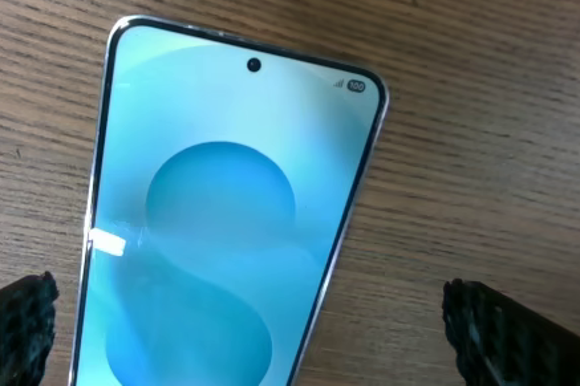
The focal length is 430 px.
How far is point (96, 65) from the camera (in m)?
0.111
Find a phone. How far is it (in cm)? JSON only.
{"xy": [240, 120], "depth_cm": 10.9}
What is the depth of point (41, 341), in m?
0.093
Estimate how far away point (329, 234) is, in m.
0.122
